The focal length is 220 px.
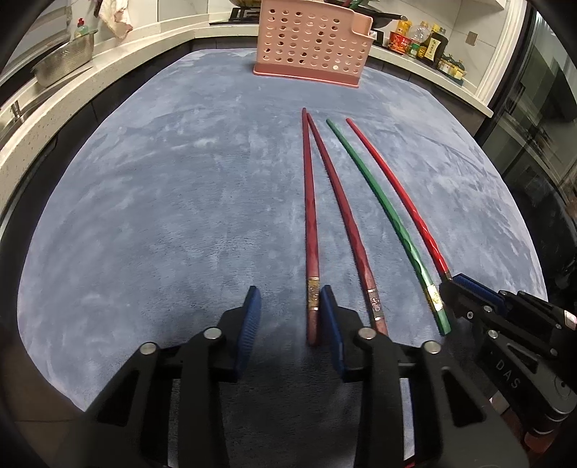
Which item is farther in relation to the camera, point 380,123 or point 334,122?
point 380,123

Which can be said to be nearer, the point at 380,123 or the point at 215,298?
the point at 215,298

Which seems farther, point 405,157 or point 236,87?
point 236,87

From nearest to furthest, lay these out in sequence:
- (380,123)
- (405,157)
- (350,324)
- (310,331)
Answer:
(350,324) → (310,331) → (405,157) → (380,123)

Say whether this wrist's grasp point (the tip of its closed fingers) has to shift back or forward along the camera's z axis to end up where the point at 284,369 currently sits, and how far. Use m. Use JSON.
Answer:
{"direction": "back", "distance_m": 0.028}

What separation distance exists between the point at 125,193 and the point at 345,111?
0.266 m

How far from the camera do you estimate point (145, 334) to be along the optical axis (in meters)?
0.098

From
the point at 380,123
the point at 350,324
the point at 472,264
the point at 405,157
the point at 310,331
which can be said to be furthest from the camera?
the point at 380,123

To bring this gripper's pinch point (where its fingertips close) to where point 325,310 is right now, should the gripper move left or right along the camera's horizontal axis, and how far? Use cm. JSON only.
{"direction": "right", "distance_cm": 1.8}

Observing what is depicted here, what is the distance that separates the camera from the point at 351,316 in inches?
3.51

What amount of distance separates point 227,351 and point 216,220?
9.4cm

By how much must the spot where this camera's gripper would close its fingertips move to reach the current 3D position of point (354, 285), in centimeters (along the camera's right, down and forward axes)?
(4.1, -0.2, 0.2)

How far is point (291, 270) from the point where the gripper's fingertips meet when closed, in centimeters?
1.3

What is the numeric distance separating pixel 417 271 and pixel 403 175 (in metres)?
0.107

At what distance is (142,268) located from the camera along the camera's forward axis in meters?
0.117

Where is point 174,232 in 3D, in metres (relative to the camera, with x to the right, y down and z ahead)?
(-0.076, -0.001, 0.134)

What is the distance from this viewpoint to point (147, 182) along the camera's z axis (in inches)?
5.97

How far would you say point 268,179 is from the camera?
16.7 centimetres

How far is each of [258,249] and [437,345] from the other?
11.1 cm

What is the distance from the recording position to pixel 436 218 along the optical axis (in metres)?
0.175

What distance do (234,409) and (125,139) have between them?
0.266 metres

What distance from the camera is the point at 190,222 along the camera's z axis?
139mm

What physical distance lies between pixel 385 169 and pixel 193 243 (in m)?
0.180

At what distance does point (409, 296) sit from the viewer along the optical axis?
0.132 metres

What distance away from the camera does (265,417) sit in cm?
8.7

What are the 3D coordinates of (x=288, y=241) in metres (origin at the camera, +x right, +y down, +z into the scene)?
(0.000, 0.005, 0.142)

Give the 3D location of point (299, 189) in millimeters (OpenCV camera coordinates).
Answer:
(8, -34, 166)
